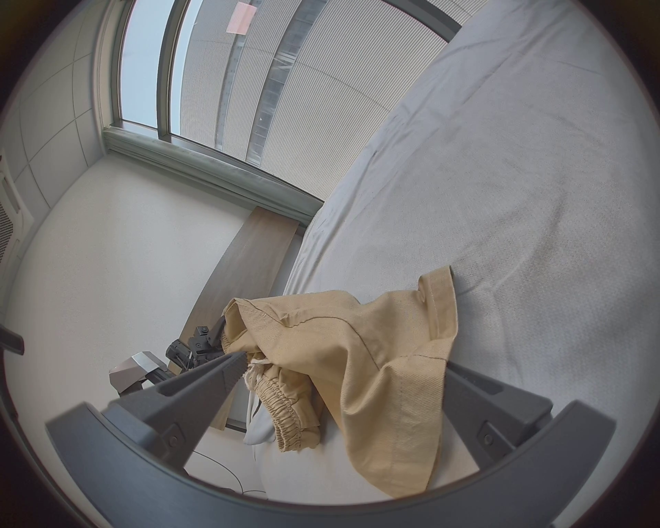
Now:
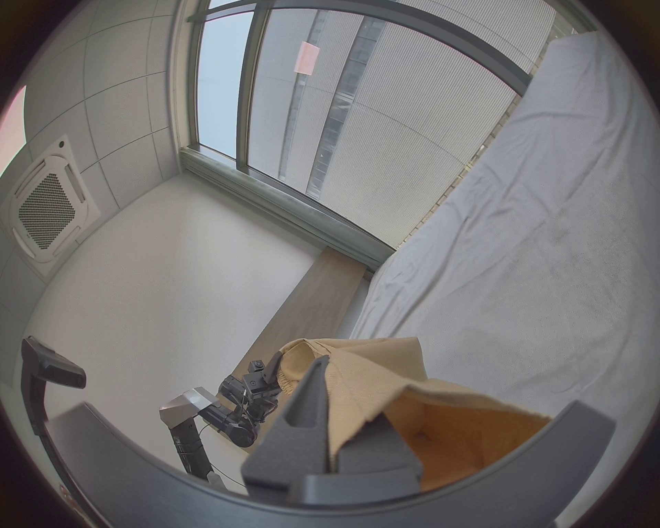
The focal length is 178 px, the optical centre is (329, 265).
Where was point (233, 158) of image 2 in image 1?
[155, 128]
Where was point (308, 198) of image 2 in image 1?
[233, 159]
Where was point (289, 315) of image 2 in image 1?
[222, 279]
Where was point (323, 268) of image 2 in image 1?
[253, 229]
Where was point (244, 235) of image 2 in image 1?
[171, 206]
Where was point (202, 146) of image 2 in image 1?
[125, 122]
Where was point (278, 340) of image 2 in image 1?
[214, 304]
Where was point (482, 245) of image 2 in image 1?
[382, 170]
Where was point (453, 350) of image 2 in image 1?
[349, 273]
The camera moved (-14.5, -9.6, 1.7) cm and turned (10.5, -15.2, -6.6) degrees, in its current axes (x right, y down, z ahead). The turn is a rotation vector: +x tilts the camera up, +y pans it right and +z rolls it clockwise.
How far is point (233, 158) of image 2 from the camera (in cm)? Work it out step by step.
In image 1: (155, 128)
Lens distortion: too large to triangulate
Estimated depth ≈ 155.8 cm
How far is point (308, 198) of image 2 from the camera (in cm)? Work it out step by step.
In image 1: (233, 159)
Lens distortion: too large to triangulate
Estimated depth ≈ 147.1 cm
